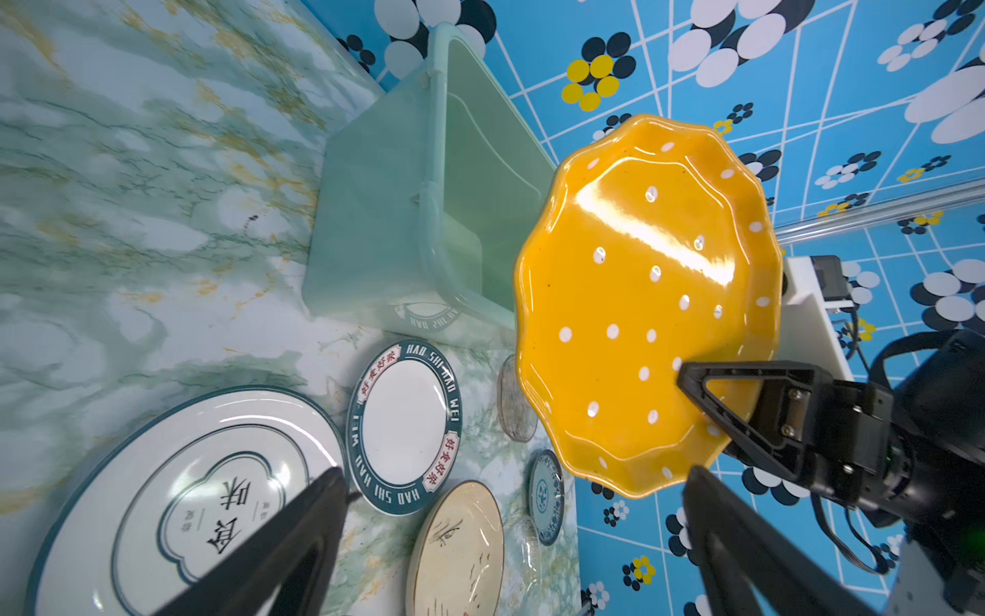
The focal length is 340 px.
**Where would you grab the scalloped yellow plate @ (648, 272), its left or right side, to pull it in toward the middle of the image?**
Left.

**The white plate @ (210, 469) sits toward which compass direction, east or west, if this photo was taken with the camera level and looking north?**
West.

